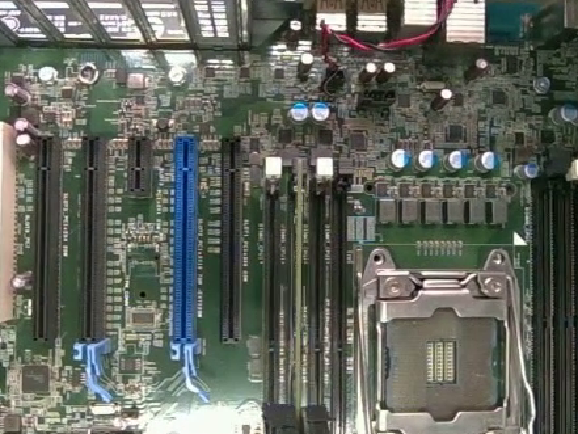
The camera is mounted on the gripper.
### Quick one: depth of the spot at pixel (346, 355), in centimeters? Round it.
around 23 centimeters

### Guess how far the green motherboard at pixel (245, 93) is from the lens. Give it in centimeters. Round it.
around 24 centimeters

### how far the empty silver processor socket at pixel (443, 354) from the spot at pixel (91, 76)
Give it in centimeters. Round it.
around 21 centimeters

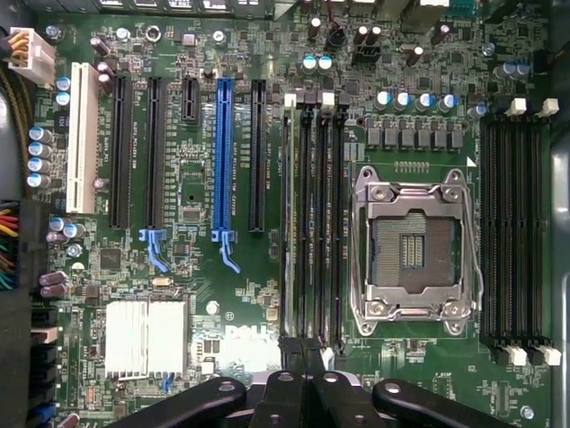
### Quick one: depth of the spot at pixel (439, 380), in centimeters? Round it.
around 22 centimeters

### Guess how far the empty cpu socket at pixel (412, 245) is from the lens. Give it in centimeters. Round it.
around 22 centimeters

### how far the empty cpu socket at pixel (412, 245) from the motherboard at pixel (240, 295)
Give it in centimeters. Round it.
around 11 centimeters

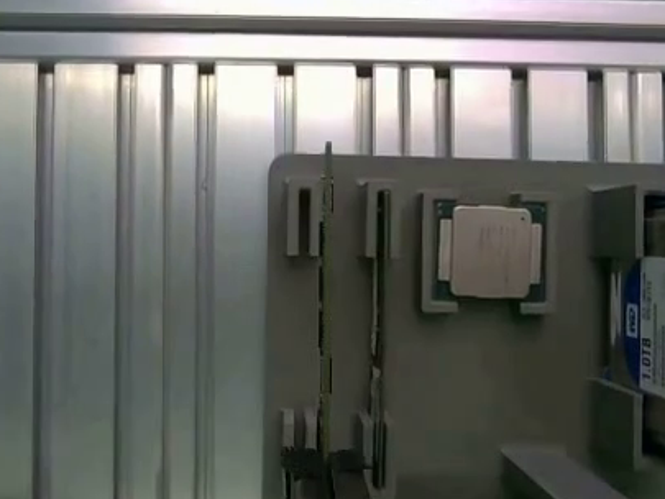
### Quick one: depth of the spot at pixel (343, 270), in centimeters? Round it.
around 32 centimeters

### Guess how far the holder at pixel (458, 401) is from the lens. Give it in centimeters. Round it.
around 32 centimeters

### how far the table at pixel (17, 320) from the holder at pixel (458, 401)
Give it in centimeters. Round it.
around 22 centimeters

